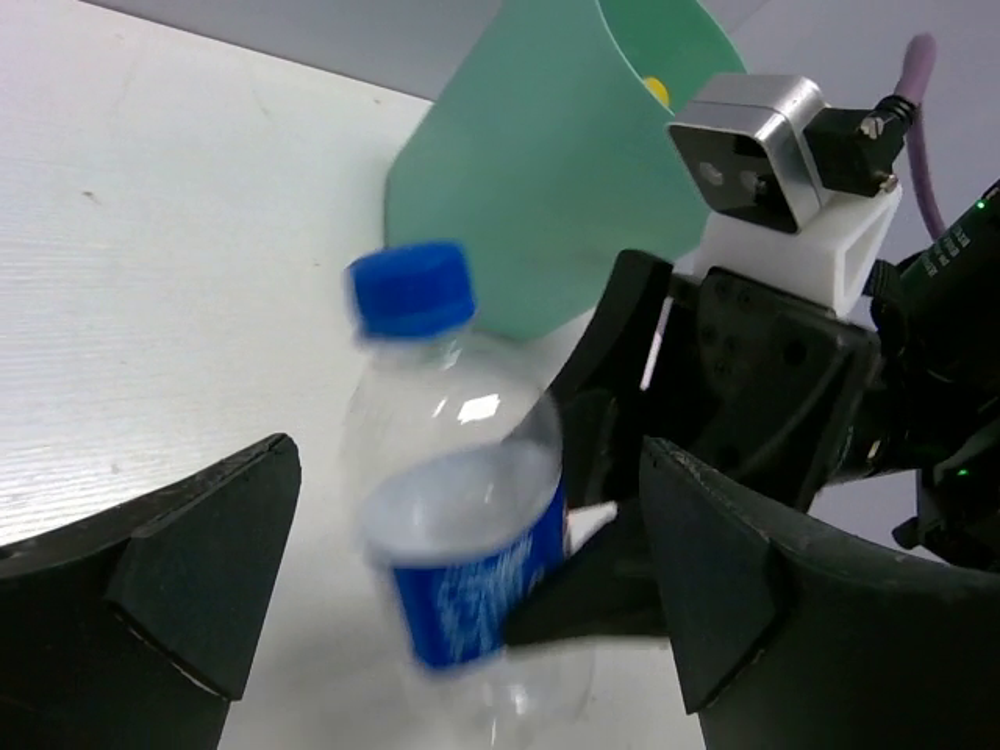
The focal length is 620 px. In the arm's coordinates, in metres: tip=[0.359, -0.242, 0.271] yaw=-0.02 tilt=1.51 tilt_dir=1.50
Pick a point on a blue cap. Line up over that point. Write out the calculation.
Blue cap: pixel (414, 288)
Spot straight below the gripper: (446, 462)
Offset right in the image ~ -0.026 m
Offset up in the image ~ 0.029 m
Image right, in the arm's axes = (cos(yaw), sin(yaw)) = (cos(-0.02), sin(-0.02)) = (1.000, -0.020)
Image up, in the arm's axes = (-sin(yaw), cos(yaw)) = (0.020, 1.000)
Move = offset right * image right + offset up * image up = -0.026 * (1.000, -0.020) + 0.029 * (0.020, 1.000) = (-0.025, 0.030) m
Target = tip + move = (0.359, -0.242) + (-0.025, 0.030) = (0.334, -0.212) m
Length of the move = sqrt((-0.025)**2 + 0.030**2) = 0.039 m
Lined up already (within 0.02 m)? 0.039 >= 0.02, so no
